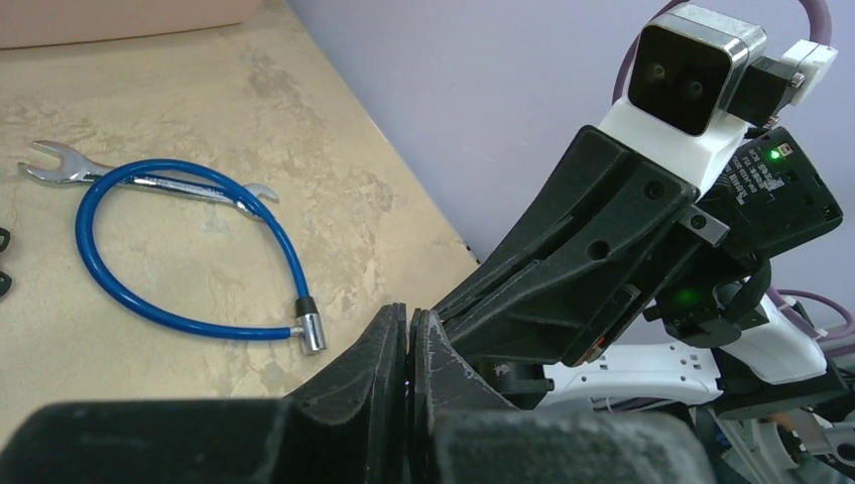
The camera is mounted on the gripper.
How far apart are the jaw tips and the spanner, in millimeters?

400

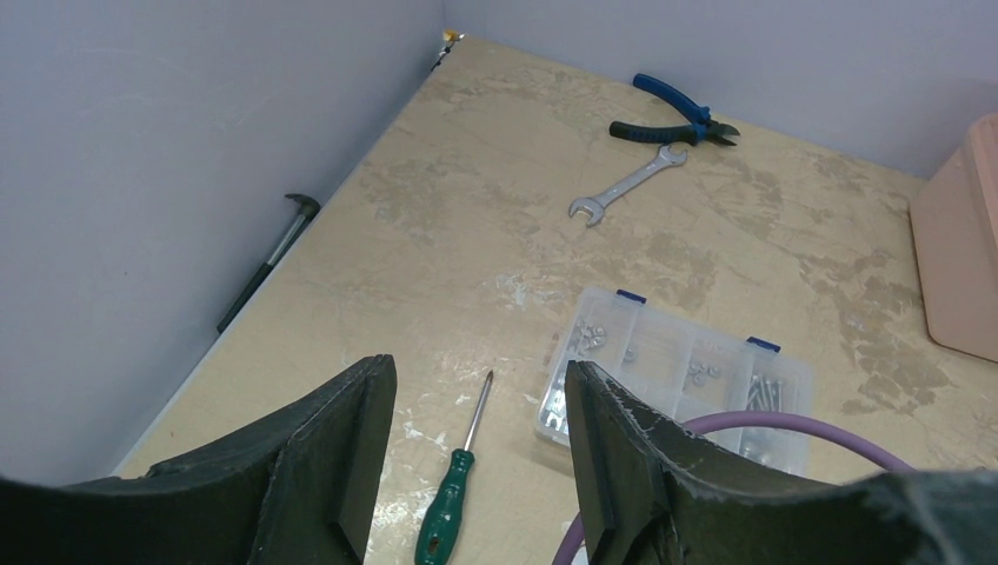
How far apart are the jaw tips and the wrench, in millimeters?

418

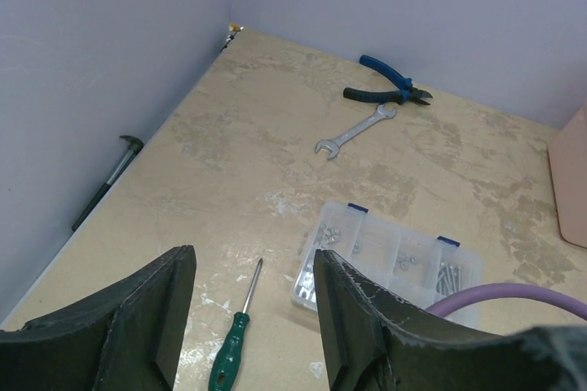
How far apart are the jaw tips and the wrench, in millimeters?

421

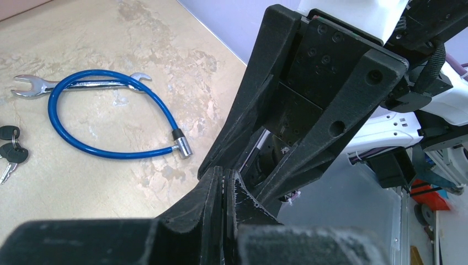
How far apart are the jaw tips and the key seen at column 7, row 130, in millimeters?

381

